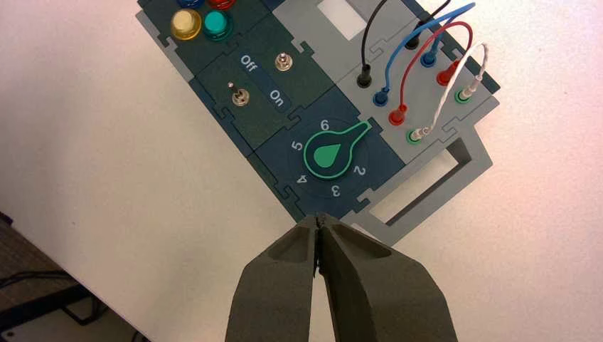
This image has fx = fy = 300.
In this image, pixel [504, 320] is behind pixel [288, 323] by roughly 259 mm.
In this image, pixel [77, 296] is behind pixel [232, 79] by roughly 345 mm.
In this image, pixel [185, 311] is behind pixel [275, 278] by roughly 294 mm.
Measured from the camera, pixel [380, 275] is 79 mm away.
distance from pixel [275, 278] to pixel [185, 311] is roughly 353 mm
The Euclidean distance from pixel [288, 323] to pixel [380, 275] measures 27 mm.
